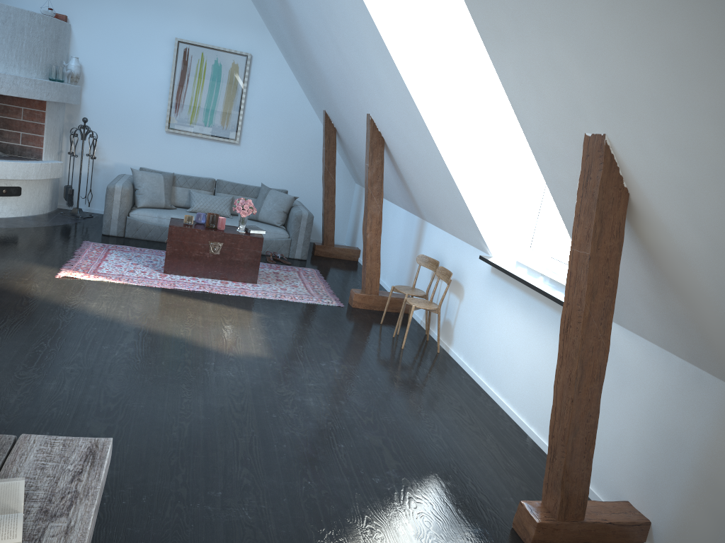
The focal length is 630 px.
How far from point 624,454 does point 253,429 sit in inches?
77.7

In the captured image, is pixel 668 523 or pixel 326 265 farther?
pixel 326 265

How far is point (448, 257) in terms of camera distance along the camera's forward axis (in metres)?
5.66

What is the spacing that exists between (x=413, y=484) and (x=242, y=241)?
3.64 meters

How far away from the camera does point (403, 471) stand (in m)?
3.34

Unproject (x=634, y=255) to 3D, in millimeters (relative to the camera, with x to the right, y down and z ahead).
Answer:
(1207, -71, 2790)

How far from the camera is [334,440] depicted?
353 centimetres

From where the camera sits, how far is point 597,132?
248 centimetres

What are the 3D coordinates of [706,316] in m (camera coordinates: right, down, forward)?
(1.39, 0.18, 2.53)

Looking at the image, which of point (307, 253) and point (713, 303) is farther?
point (307, 253)

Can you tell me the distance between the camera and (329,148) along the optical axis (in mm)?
7994

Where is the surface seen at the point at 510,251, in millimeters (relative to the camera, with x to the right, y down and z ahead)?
(1145, -156, 4869)

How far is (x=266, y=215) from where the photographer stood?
7.94 m

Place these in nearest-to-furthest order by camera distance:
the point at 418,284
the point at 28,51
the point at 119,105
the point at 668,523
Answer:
the point at 668,523 < the point at 418,284 < the point at 28,51 < the point at 119,105

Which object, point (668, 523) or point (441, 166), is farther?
point (441, 166)

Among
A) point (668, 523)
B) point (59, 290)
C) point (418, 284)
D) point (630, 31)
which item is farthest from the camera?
point (418, 284)

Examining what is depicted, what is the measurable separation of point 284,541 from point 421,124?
3008 millimetres

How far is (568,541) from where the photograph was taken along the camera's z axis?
2.91m

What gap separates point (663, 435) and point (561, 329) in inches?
31.4

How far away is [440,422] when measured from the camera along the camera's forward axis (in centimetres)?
402

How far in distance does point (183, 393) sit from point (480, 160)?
2624mm

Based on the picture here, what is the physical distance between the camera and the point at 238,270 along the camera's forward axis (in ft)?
20.8

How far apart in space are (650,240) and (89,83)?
7.44 meters
